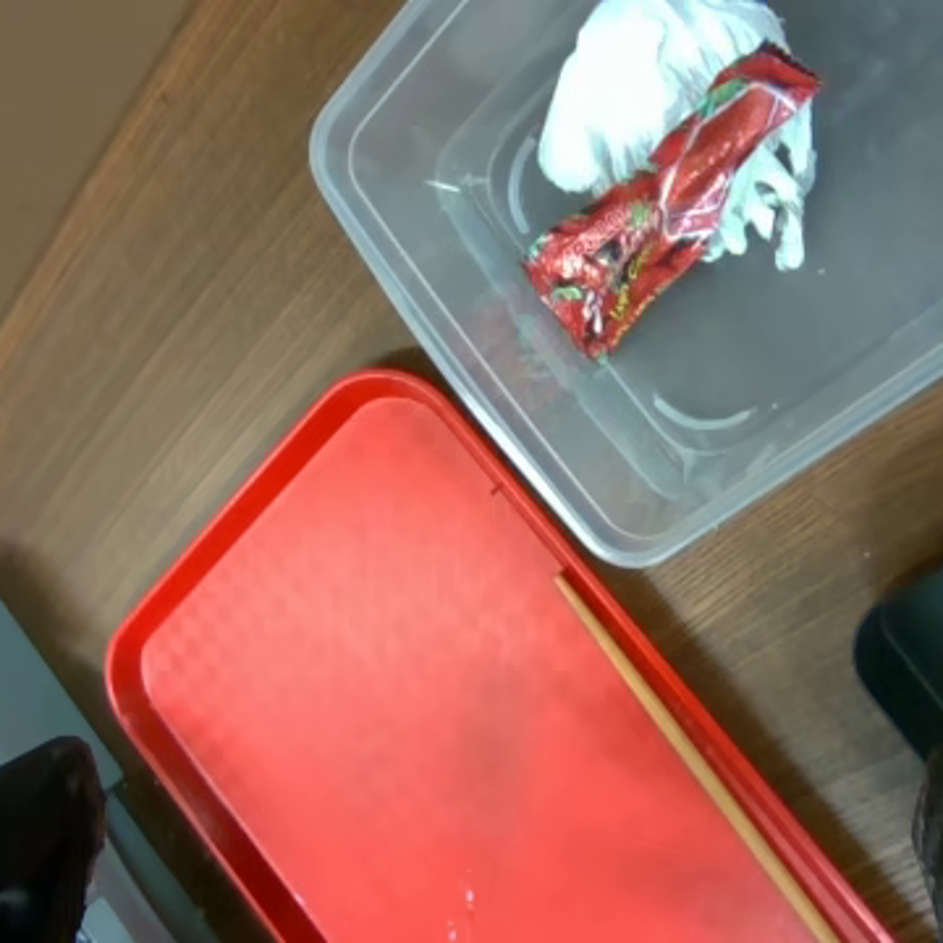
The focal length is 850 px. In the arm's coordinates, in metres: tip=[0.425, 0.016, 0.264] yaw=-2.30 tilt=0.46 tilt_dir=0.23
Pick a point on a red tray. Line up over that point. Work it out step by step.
Red tray: at (430, 784)
Spot straight below the gripper: (734, 493)
Offset right in the picture: about -0.158 m
Offset up in the picture: about -0.184 m
Picture right, in the arm's axes = (cos(yaw), sin(yaw)) = (cos(-2.30), sin(-2.30)) = (-0.666, -0.746)
Picture up, in the arm's axes = (-sin(yaw), cos(yaw)) = (0.746, -0.666)
Move = offset right * picture right + offset up * picture up = -0.158 * (-0.666, -0.746) + (-0.184) * (0.746, -0.666) = (-0.032, 0.240) m
Target = tip + move = (0.425, 0.016) + (-0.032, 0.240) = (0.393, 0.256) m
Distance to move = sqrt((-0.032)^2 + 0.240^2) = 0.242 m
Lined up before moving (within 0.02 m)? 0.242 >= 0.02, so no
